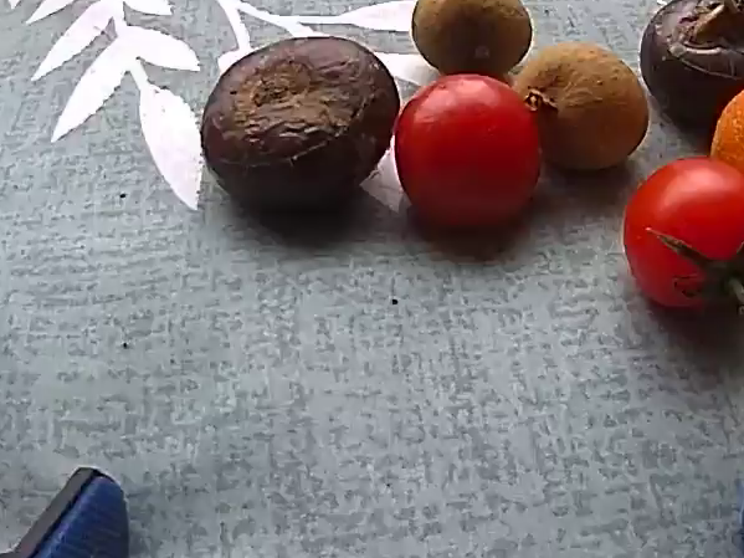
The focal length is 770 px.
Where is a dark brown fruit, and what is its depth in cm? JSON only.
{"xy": [303, 113], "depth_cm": 14.2}
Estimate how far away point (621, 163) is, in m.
0.161
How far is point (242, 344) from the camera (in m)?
0.130
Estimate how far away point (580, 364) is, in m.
0.127
